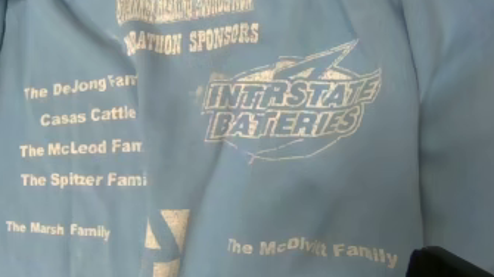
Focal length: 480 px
how far till the fingertips are even with the T-shirt at (239, 95)
[metres] 0.181 meters
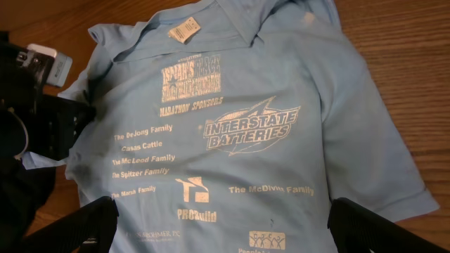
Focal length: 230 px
how far till the fingertips are even with the T-shirt at (241, 133)
[metres] 0.161 meters
